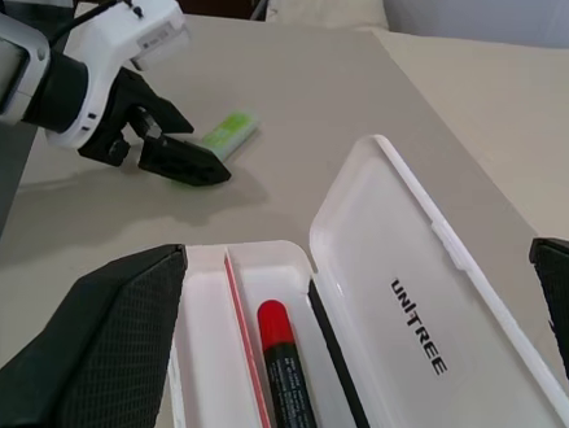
The depth of the surface at (8,322) is 27 centimeters.
The depth of the surface at (293,310) is 30 centimeters.
The depth of the surface at (468,298) is 20 centimeters.
